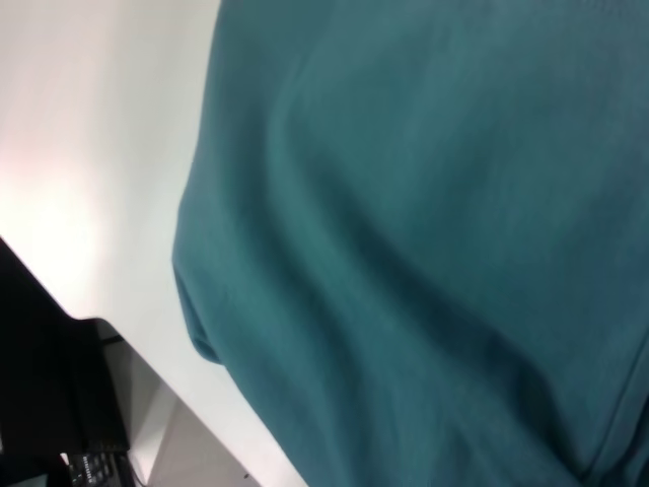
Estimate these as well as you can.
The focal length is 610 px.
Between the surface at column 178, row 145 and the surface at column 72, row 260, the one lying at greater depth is the surface at column 72, row 260.
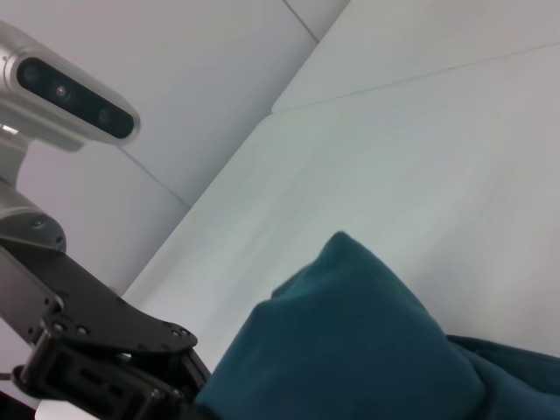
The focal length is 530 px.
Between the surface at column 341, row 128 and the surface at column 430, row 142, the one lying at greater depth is the surface at column 341, row 128.
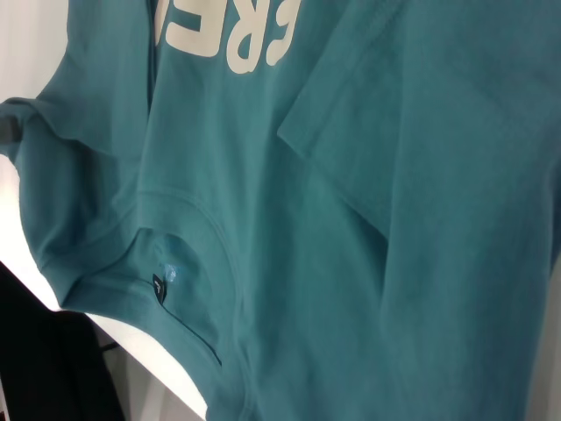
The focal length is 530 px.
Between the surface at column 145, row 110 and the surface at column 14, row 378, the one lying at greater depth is the surface at column 14, row 378.
